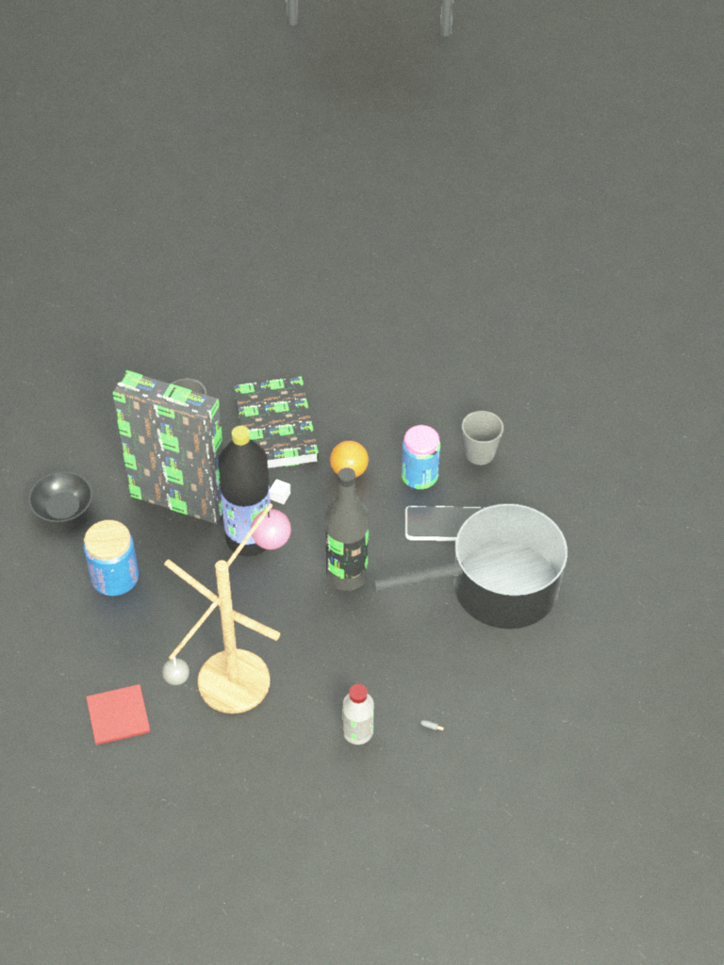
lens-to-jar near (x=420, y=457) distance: 3.0 meters
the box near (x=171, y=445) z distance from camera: 2.9 meters
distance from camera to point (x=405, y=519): 3.1 meters
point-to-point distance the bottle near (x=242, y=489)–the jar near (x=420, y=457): 0.4 meters
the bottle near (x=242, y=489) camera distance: 2.9 meters
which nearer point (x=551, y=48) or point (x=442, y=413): point (x=442, y=413)
